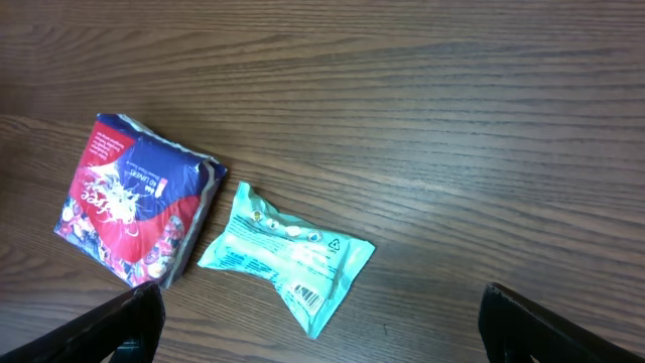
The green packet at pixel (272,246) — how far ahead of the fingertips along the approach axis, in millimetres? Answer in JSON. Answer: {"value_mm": 145}
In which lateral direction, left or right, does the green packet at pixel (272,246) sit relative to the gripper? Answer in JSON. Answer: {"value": "left"}
